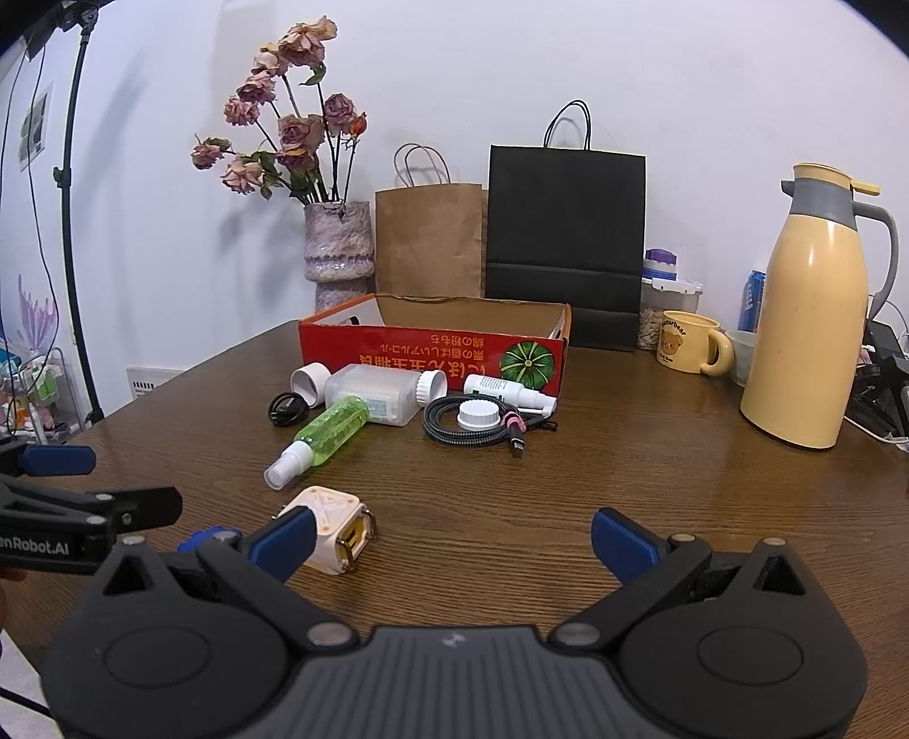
How wide is the green bottle at (323,435), so I know how far to open the claw? (in centimetres) Format: JSON

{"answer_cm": 3.3}

For this image, determine the depth of the black paper bag at (566,211). (in centimetres) Format: JSON

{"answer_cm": 59.9}

